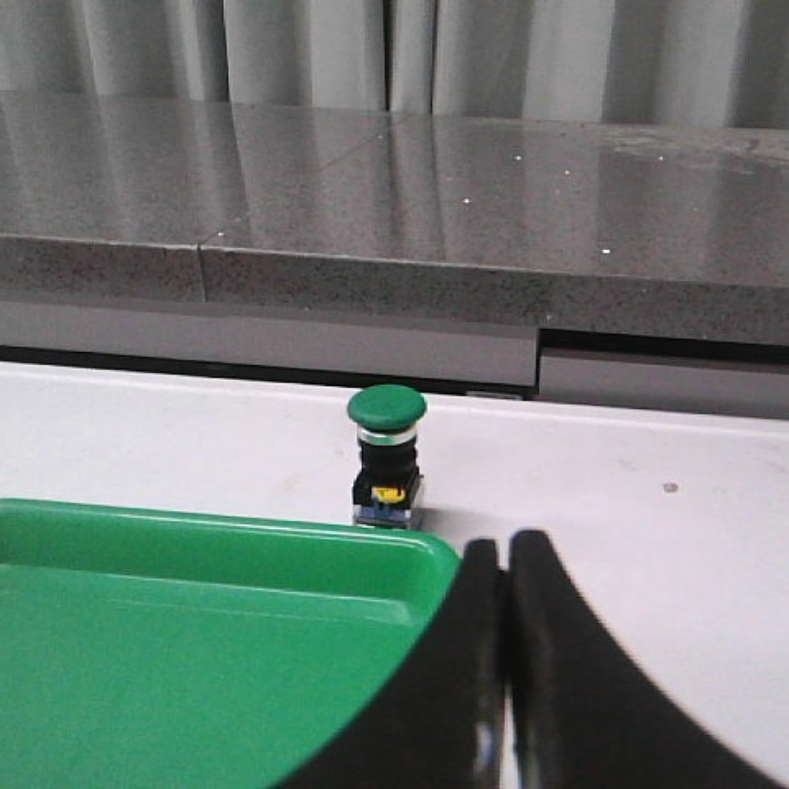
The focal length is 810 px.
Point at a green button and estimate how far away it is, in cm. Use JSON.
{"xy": [390, 406], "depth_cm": 38.9}
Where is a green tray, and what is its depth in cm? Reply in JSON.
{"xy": [163, 648], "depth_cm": 34.6}
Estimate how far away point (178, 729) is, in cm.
30.9
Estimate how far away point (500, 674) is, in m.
0.081
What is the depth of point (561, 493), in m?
0.460
